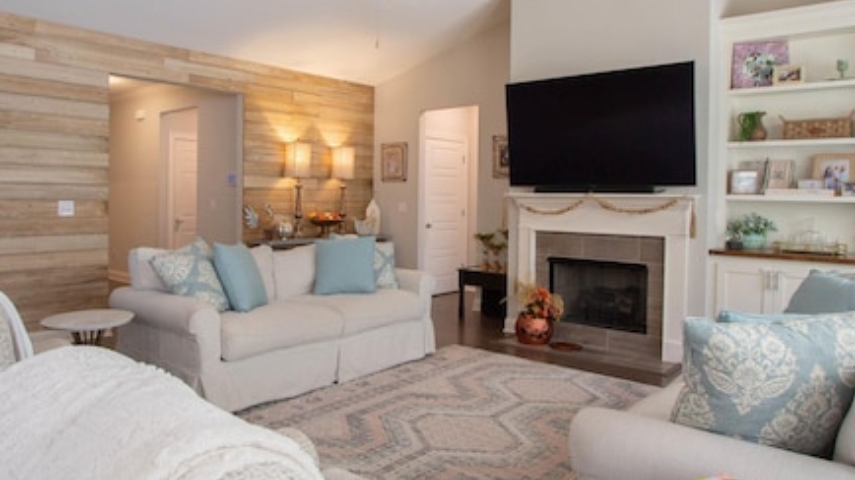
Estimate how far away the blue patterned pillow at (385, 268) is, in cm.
462.9
